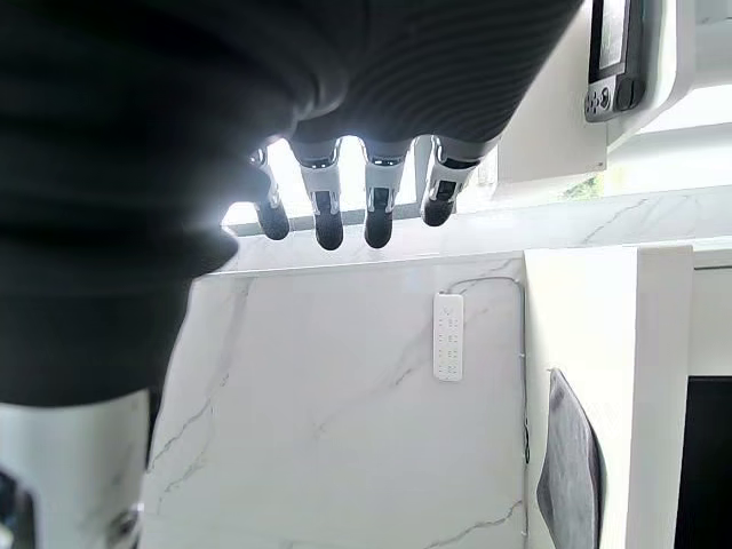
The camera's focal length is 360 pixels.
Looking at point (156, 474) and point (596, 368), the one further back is point (156, 474).
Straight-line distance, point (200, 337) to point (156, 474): 20.5 in.
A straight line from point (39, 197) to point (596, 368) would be 17.8 in long.
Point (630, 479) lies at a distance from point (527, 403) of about 21.3 in.
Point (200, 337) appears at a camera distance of 43.1 in.
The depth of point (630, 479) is 12.4 in.
